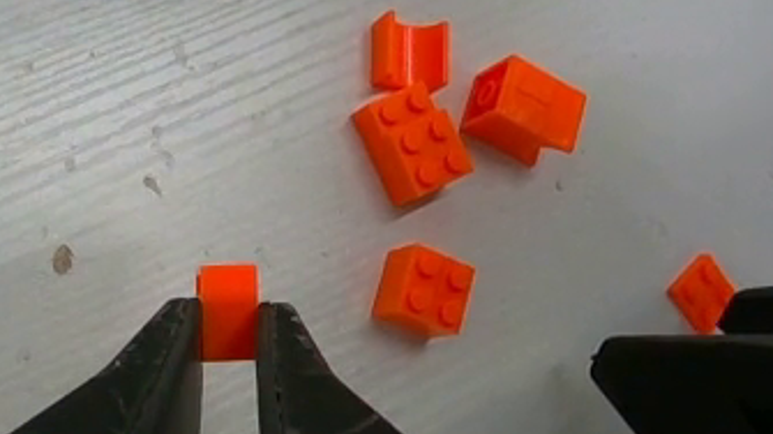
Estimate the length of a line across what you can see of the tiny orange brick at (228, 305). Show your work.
Real size ≈ 1.6 cm
Opposite edges: (228, 266), (228, 361)
Size in the image = 361 - 266 = 95 px
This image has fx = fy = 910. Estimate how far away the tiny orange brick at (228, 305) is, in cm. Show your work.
Depth = focal length · real size / size in the image = 910 · 1.6 / 95 = 15.3 cm
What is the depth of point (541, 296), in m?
0.221
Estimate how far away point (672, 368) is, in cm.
18.2
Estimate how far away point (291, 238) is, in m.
0.201
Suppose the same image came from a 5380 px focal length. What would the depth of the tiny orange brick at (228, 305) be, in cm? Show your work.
Depth = focal length · real size / size in the image = 5380 · 1.6 / 95 = 90.6 cm
